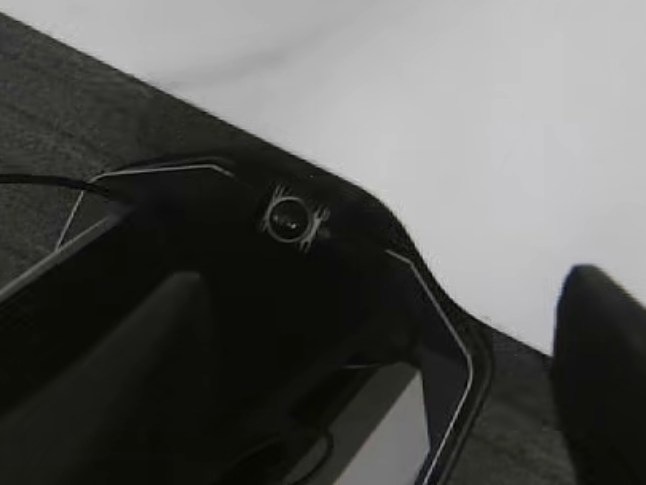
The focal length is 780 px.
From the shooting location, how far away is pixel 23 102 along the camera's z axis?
47.61 inches

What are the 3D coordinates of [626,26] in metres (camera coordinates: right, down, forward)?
(0.103, -0.074, 0.255)

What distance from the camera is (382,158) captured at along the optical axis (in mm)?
285

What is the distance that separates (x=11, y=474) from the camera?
0.076 meters

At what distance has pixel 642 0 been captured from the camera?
253 millimetres

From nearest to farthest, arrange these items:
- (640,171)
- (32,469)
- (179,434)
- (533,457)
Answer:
(32,469) → (179,434) → (640,171) → (533,457)

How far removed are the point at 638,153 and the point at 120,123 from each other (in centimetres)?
99.2

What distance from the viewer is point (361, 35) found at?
28.5 centimetres

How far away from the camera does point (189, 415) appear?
11.2 centimetres

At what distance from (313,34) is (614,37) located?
4.31 inches

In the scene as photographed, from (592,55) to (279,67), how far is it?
11.5cm

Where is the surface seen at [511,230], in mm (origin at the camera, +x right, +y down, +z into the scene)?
(66, -4, 271)

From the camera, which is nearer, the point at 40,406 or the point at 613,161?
the point at 40,406

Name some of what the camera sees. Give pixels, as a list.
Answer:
- small round lens [289, 216]

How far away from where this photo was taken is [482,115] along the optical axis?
273mm

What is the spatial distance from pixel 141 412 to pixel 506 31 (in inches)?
8.49

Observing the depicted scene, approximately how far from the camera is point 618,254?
0.852 ft

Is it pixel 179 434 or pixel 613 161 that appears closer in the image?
pixel 179 434
